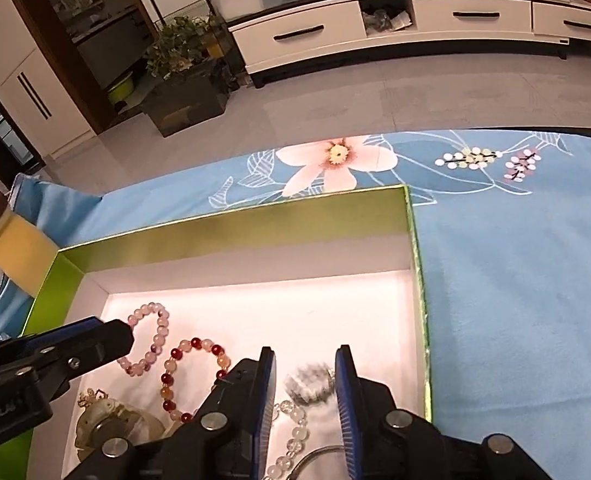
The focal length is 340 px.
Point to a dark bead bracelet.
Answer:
[311, 383]

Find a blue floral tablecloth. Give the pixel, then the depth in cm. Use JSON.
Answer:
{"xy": [560, 298], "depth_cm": 15.9}

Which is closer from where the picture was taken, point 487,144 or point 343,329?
point 343,329

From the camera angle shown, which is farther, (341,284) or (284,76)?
(284,76)

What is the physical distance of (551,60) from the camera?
3.769 feet

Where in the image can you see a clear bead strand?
(294, 443)

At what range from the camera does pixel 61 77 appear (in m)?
1.797

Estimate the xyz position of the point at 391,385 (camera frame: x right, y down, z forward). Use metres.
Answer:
(0.052, 0.078, 0.164)

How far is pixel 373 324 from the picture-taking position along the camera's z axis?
0.191 meters

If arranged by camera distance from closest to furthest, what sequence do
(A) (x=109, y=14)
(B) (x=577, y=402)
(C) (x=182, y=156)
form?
(B) (x=577, y=402)
(C) (x=182, y=156)
(A) (x=109, y=14)

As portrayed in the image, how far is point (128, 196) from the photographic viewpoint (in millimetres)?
384

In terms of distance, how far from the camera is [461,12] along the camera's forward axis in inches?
44.26

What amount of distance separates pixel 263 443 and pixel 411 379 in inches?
4.45

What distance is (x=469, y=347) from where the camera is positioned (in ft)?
0.539

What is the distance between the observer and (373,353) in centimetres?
17.9

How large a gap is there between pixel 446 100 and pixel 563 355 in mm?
1208

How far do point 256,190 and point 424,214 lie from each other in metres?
0.152

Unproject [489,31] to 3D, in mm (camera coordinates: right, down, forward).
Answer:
(885, -1010, 1158)

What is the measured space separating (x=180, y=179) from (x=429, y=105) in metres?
1.064

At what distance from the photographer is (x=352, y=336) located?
0.624ft

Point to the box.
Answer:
[415,265]
